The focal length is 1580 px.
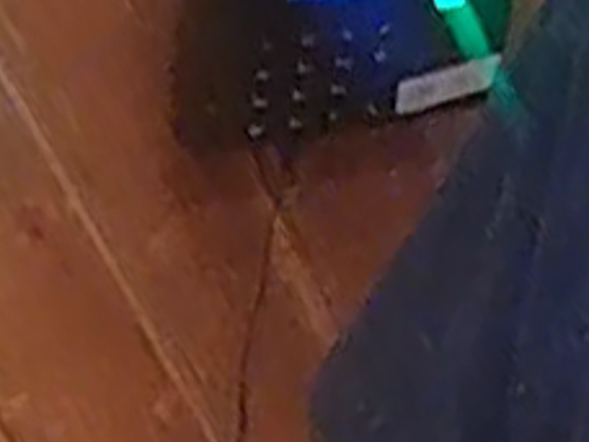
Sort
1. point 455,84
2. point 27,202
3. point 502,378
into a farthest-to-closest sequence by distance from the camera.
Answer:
point 455,84
point 27,202
point 502,378

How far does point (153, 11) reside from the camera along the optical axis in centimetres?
72.7

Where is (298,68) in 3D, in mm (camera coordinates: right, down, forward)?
(2, -69, 717)

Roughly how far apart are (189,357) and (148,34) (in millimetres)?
166

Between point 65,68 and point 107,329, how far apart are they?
0.464 feet

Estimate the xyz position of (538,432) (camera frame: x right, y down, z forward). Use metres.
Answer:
(0.067, 0.058, 0.430)

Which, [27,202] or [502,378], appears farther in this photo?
[27,202]

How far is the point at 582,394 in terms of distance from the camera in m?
0.428

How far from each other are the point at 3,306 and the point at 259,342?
0.144 meters

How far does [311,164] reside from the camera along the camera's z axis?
75.0 cm

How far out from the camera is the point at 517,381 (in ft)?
1.414

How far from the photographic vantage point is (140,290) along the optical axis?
77.2 cm

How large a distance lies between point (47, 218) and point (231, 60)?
0.109 m

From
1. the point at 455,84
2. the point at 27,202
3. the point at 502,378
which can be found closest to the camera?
the point at 502,378

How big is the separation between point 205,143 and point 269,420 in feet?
0.573

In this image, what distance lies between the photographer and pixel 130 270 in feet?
2.510

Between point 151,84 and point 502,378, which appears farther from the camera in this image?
point 151,84

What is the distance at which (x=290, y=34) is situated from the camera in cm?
70.9

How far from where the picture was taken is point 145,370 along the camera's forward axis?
2.595 ft

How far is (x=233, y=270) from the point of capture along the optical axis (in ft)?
2.542

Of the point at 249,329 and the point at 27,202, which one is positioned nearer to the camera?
the point at 27,202

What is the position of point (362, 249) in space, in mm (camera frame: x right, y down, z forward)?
(35, 14, 797)
